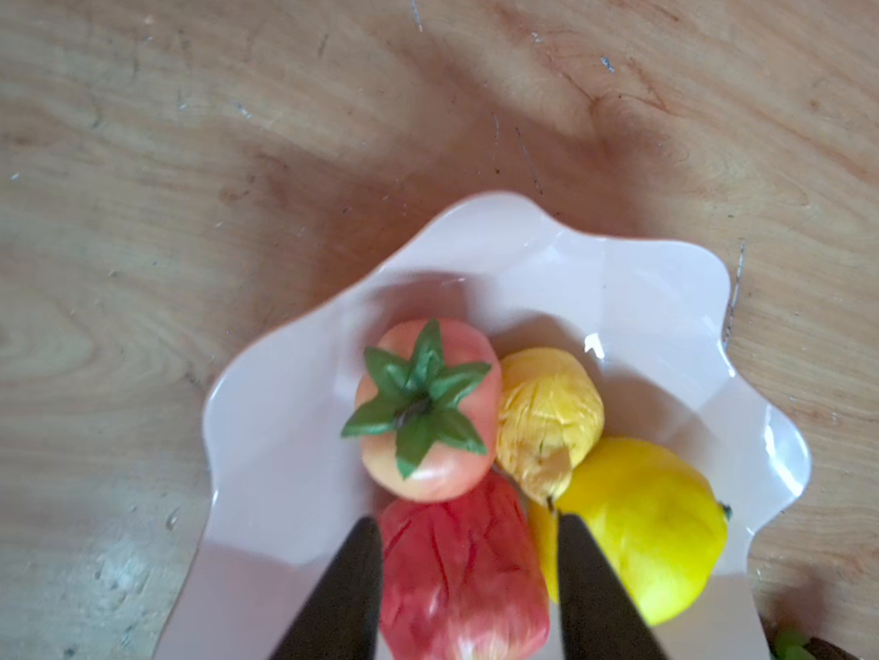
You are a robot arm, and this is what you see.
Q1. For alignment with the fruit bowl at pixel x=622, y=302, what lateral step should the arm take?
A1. Right 7.1 cm

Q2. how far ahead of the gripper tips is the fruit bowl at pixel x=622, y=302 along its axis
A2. Approx. 11.9 cm

